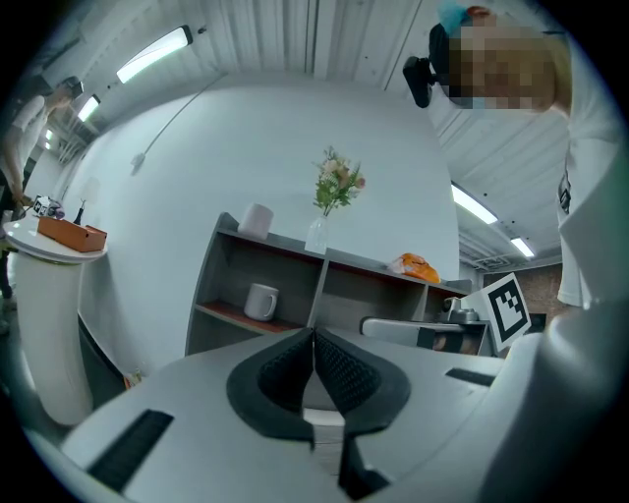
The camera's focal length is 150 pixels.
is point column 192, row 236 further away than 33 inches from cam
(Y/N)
N.
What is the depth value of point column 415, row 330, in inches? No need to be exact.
Around 5 inches.
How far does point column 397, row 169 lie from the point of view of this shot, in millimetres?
Around 614 millimetres.
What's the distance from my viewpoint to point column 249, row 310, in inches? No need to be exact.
Around 15 inches.
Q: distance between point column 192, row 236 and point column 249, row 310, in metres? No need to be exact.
Around 0.41 metres.
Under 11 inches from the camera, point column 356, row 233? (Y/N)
N.
